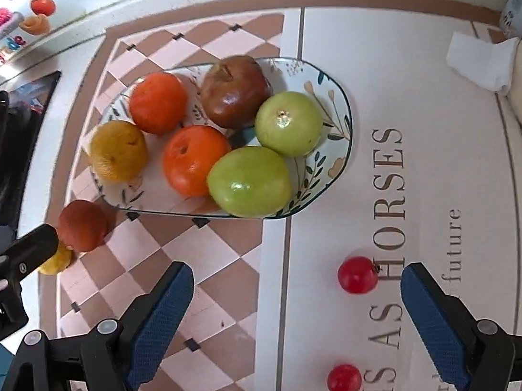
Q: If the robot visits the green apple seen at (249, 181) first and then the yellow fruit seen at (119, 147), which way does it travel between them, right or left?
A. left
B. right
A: A
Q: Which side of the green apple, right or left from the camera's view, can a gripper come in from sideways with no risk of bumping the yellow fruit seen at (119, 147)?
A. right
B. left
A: A
